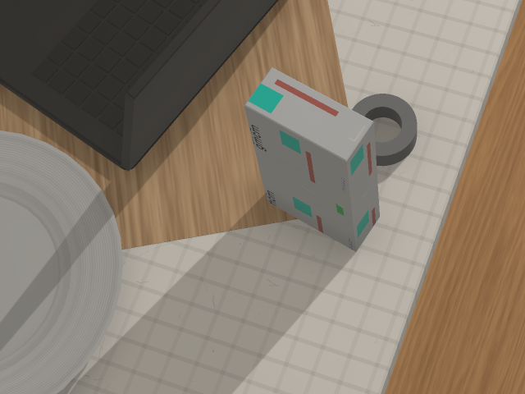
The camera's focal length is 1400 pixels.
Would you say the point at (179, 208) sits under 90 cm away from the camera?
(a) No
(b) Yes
a
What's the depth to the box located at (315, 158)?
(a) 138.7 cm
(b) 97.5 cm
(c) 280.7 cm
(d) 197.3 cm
b
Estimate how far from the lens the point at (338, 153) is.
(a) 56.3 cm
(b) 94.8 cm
b
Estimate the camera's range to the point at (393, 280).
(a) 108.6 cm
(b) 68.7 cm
a
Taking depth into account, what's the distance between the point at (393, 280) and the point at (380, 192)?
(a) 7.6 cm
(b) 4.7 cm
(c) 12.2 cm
a
